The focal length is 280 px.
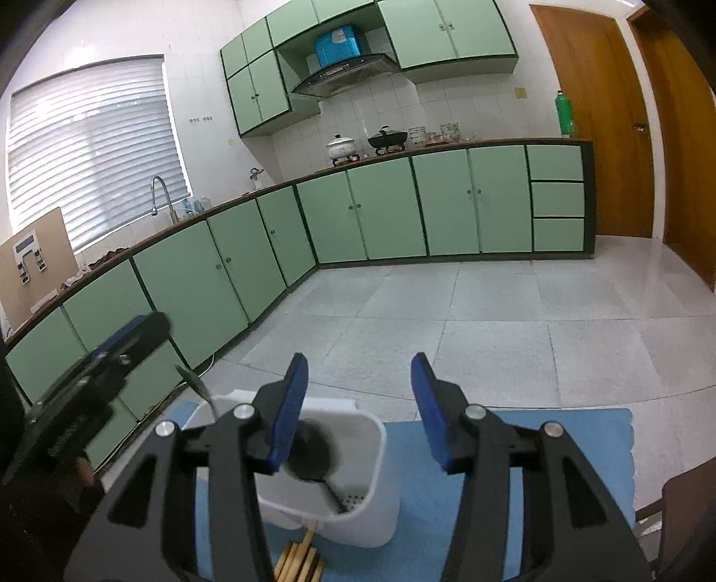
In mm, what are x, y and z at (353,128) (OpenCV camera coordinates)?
(-48, -1405, 2039)

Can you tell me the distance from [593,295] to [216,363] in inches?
81.13

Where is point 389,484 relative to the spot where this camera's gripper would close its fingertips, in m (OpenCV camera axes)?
(0.017, 0.075, 0.003)

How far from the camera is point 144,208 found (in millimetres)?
1369

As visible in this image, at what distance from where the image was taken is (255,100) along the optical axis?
1.760 m

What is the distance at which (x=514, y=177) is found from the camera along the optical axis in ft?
4.301

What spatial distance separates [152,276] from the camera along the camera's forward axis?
103.7cm

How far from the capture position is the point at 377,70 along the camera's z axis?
5.035 ft

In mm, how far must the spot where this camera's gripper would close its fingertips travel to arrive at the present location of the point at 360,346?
1116

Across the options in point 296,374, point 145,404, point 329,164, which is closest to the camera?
point 296,374

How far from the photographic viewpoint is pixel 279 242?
183.9cm

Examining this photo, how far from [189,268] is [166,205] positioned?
2.367 feet

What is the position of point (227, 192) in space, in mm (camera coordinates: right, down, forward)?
(-1092, -837, 1979)

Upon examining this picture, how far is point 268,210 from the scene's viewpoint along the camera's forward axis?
68.61 inches

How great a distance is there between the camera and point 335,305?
1644 millimetres

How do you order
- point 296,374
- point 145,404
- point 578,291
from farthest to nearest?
1. point 578,291
2. point 145,404
3. point 296,374

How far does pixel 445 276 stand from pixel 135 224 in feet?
6.694

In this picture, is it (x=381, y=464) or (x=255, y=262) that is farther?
(x=255, y=262)

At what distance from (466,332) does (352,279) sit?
990mm

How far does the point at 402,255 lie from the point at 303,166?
1370 mm

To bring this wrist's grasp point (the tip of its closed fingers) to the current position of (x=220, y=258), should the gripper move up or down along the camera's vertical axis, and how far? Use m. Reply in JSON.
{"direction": "up", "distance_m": 0.230}

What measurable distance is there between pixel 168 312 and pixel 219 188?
1244 millimetres

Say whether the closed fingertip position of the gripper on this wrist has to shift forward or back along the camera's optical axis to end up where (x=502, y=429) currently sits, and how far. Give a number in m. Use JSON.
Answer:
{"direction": "back", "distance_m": 0.062}

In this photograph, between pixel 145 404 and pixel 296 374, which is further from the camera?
pixel 145 404

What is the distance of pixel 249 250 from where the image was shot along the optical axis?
1.584 metres

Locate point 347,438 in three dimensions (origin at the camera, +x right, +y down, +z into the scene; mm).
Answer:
(-8, 94, 161)

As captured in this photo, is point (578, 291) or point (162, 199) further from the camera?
point (162, 199)
